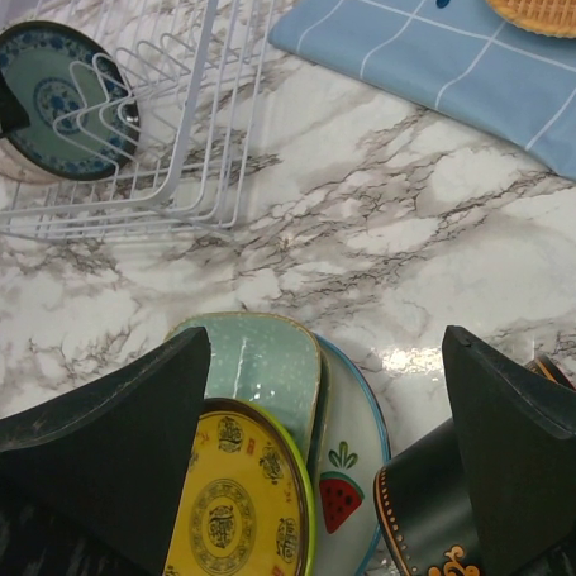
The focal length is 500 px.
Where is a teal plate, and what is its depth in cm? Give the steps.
Pixel: (82, 146)
Edges: (54, 23), (83, 180)
Size in pixels = √((83 - 54)² + (180 - 23)²) = 160 px
True size ≈ 15.3 cm
Depth = focal length × true size / size in pixels = 500 × 15.3 / 160 = 47.8 cm
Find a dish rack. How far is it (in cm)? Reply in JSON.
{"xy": [181, 31], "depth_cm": 56.8}
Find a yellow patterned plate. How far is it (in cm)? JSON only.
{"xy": [246, 512], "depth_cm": 29.8}
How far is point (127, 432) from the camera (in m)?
0.093
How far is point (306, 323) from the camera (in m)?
0.394
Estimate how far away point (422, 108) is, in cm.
40.4
